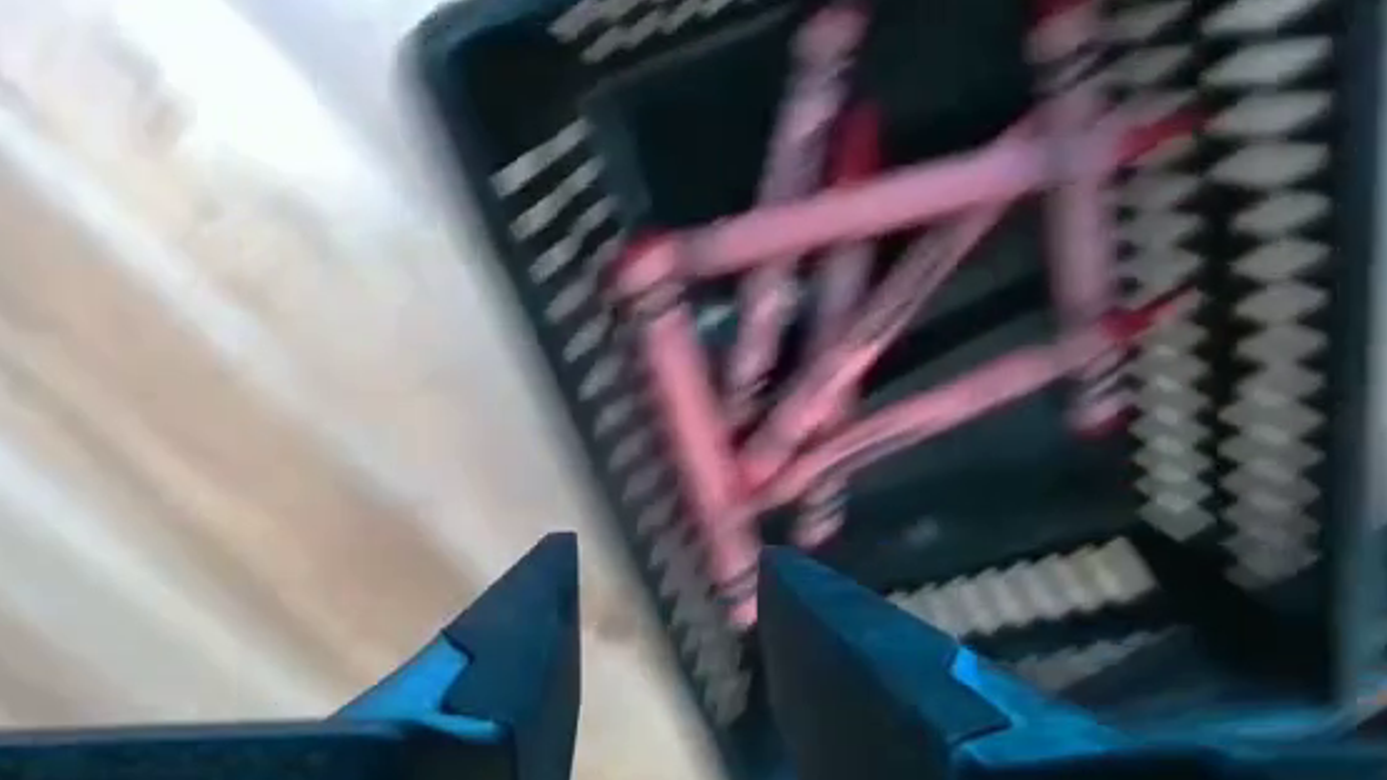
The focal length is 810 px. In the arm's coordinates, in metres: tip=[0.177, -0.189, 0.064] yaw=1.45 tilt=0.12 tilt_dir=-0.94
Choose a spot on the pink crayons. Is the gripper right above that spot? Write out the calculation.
Pink crayons: pixel (848, 261)
Spot straight below the gripper: (691, 449)
Error right in the image ≈ 0.028 m
Error up in the image ≈ 0.030 m
Image right, in the arm's axes = (cos(yaw), sin(yaw)) = (cos(1.45), sin(1.45)) = (0.121, 0.993)
Image up, in the arm's axes = (-sin(yaw), cos(yaw)) = (-0.993, 0.121)
Move = error right × image right + error up × image up = 0.028 × (0.121, 0.993) + 0.030 × (-0.993, 0.121) = (-0.026, 0.031) m
Target = tip + move = (0.177, -0.189) + (-0.026, 0.031) = (0.151, -0.158) m
Length of the move = √((-0.026)² + 0.031²) = 0.040 m
Lined up (within 0.02 m)? 0.040 ≥ 0.02, so no
